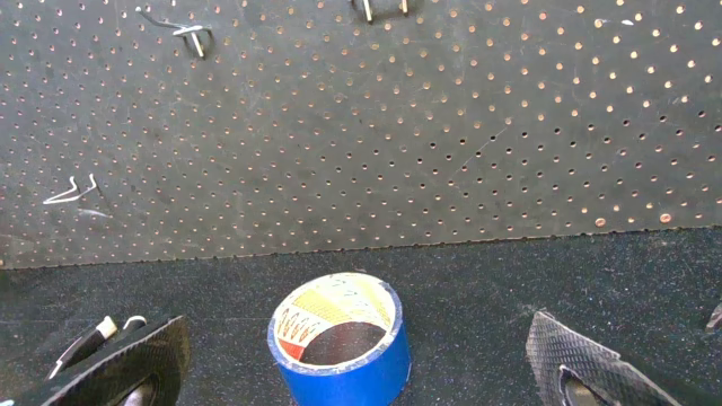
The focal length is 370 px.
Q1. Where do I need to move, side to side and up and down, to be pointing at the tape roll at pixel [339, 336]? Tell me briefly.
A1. I'd say 0.019 m to the left and 0.159 m down.

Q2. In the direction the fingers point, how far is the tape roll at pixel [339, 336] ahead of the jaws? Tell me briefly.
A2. Approximately 0.138 m.

